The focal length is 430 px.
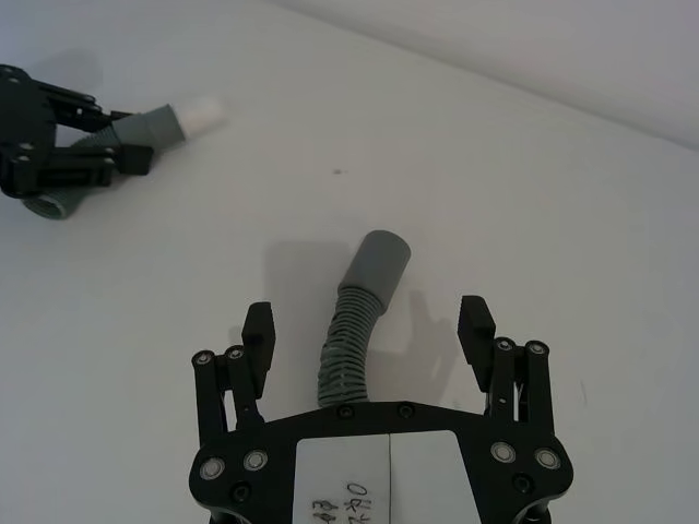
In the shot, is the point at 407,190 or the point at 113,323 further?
the point at 407,190

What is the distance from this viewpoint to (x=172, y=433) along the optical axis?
0.193 metres

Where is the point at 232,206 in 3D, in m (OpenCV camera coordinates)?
(-0.078, -0.036, 0.279)

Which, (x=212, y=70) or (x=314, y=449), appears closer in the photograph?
(x=314, y=449)

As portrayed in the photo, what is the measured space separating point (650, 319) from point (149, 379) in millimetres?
262

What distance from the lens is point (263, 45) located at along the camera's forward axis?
0.354 m

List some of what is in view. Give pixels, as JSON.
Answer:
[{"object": "long hose", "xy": [348, 367]}]

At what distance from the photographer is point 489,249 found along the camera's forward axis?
0.853 feet

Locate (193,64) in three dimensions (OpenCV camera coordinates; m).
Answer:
(-0.126, -0.157, 0.339)

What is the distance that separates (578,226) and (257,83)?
0.255 metres

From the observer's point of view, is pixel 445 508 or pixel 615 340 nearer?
pixel 445 508

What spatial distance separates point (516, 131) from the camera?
322 mm

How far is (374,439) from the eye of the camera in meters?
0.109

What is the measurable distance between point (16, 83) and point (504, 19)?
0.331m

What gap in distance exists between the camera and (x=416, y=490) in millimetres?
97

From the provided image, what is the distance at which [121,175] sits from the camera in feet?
0.926

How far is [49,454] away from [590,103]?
0.419 metres

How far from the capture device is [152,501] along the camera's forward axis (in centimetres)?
17.6
